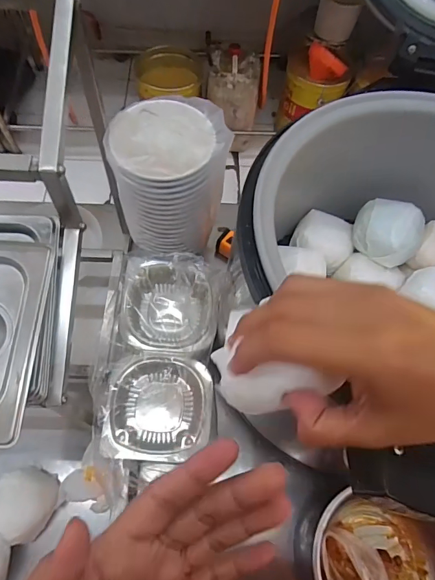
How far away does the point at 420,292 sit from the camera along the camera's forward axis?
439mm

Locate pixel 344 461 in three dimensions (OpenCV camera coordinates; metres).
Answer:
(0.161, 0.218, 0.494)

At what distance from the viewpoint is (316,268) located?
49.4cm

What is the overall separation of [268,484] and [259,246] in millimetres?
184

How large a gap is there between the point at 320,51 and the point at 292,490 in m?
1.732

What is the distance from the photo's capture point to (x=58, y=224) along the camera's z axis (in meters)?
0.383

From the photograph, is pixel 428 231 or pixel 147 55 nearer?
pixel 428 231

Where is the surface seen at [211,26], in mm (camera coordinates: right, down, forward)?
(-28, -1324, 1966)

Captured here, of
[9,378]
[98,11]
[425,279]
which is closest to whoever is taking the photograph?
[9,378]

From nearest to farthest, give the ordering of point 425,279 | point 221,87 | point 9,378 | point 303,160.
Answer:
point 9,378, point 425,279, point 303,160, point 221,87

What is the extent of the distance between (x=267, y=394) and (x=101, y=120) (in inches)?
15.55

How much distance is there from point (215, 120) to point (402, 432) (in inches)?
16.57

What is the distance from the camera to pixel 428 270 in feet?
1.504

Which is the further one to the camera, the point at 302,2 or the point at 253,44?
the point at 253,44

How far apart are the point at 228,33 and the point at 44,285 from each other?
2076mm

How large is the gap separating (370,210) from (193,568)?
1.444 feet

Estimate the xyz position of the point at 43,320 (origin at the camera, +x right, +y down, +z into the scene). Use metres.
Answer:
(-0.159, 0.028, 0.353)

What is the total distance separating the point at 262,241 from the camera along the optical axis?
1.061ft

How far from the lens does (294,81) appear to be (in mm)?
1774

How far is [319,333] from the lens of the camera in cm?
18.5

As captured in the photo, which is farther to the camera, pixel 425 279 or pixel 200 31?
pixel 200 31

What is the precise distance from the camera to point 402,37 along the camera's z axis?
16.40 inches

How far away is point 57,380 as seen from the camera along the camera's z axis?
14.05 inches
